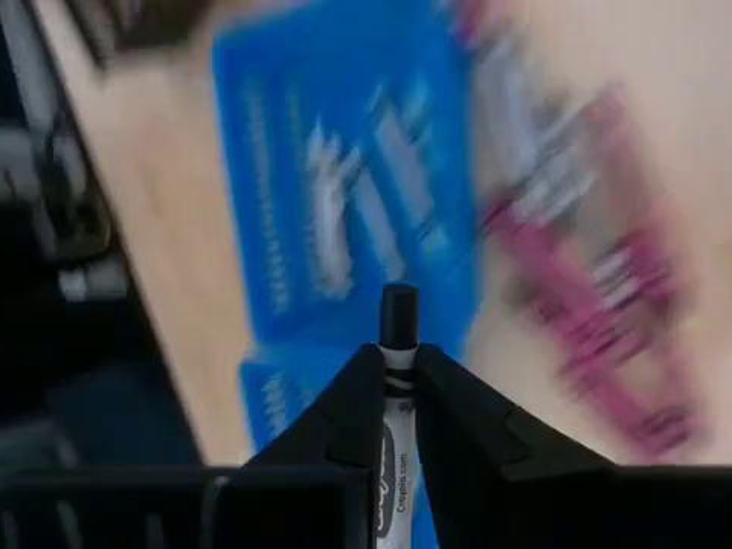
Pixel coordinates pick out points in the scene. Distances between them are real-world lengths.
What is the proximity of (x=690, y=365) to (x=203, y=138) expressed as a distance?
0.976ft

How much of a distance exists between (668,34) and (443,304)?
0.14 m

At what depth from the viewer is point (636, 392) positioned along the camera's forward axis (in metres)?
0.21

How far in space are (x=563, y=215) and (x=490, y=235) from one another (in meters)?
0.03

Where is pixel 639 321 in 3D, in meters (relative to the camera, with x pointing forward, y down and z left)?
(0.199, 0.019, -0.109)

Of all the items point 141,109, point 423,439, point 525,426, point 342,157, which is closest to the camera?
point 525,426

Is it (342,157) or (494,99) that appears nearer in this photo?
(494,99)

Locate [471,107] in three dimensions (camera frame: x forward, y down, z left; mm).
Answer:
(221, -74, -47)

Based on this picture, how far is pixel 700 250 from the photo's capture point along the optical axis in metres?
0.19

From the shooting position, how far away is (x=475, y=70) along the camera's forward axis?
0.709 ft

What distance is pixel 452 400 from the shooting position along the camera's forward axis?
0.08 meters

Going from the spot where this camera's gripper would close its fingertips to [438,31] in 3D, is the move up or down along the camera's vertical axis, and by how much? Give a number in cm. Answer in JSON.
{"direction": "up", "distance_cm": 11.2}

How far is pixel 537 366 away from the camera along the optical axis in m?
0.23

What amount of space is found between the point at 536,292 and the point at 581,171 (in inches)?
2.17

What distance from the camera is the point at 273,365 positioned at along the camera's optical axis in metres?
0.25

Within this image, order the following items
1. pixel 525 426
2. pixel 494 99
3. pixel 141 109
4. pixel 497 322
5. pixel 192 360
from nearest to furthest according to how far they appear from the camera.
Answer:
pixel 525 426 < pixel 494 99 < pixel 497 322 < pixel 141 109 < pixel 192 360

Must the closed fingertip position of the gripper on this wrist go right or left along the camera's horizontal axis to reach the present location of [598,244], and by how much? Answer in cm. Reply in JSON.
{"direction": "right", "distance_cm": 8.6}

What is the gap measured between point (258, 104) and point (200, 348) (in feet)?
0.68

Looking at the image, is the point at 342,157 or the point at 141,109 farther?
the point at 141,109

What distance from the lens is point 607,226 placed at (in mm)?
200

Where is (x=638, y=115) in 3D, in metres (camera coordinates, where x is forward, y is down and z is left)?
(0.189, -0.060, -0.103)

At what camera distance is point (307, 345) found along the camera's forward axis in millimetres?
241

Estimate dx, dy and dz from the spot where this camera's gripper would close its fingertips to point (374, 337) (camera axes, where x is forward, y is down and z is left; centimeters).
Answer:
(12.8, 1.1, 0.4)

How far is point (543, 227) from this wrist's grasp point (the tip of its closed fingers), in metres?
0.13

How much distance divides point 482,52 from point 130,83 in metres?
0.27

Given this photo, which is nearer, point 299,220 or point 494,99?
point 494,99

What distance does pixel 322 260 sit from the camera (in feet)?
0.92
